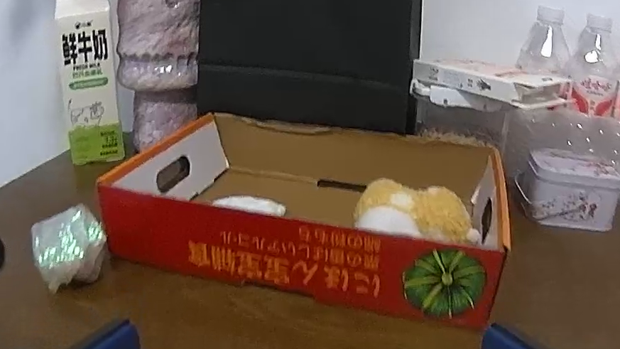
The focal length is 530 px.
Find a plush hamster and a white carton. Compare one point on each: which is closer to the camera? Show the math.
Plush hamster: at (431, 212), depth ≈ 44.0 cm
White carton: at (84, 23), depth ≈ 57.8 cm
Comparison: 44.0 < 57.8
Closer to the camera: plush hamster
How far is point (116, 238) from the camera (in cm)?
42.8
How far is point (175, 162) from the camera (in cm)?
52.5
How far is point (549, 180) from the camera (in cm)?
51.0
